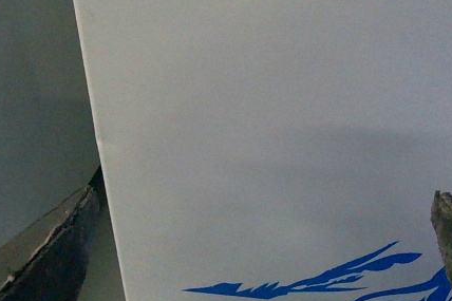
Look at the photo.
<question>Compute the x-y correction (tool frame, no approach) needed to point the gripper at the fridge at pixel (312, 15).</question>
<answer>right: 21 millimetres and up: 26 millimetres</answer>
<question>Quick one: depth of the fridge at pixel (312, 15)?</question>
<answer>148 millimetres</answer>
